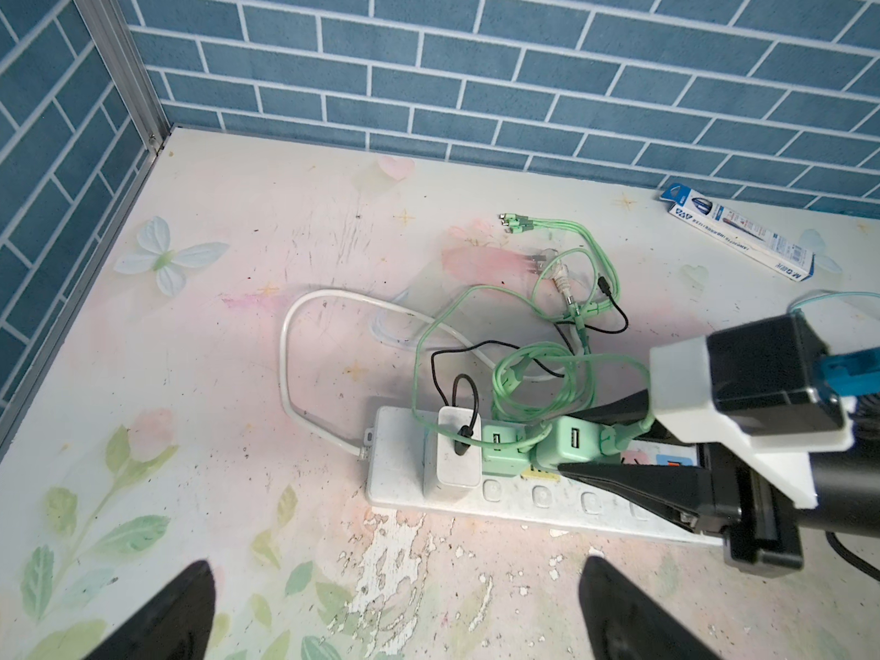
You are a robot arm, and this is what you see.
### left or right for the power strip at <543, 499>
right

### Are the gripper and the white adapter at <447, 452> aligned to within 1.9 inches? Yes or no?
no

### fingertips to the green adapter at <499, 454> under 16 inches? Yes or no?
yes

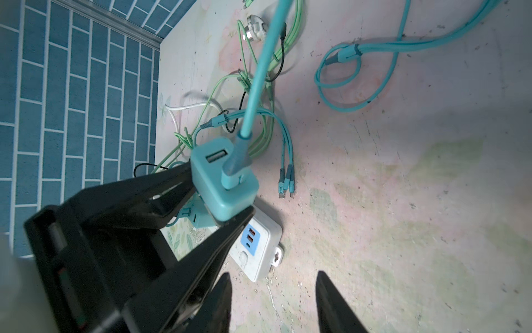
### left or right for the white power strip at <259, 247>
left

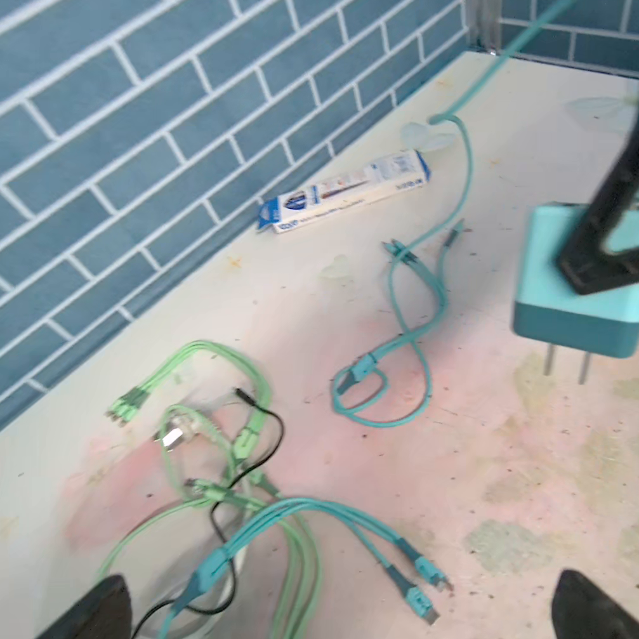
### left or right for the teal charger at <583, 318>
right

